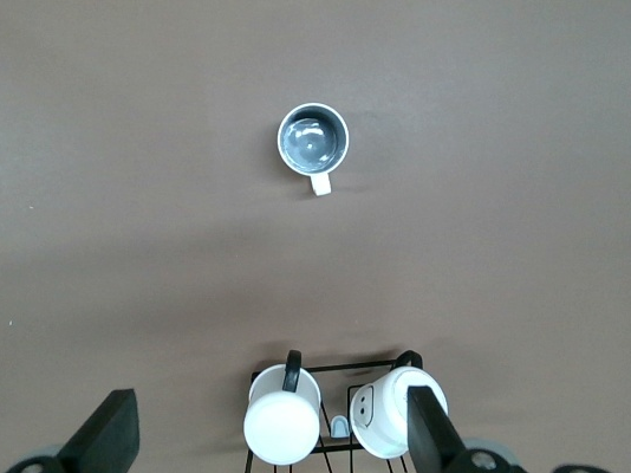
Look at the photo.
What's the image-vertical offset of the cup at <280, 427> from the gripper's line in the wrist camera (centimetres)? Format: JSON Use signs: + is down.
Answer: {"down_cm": 19.6}
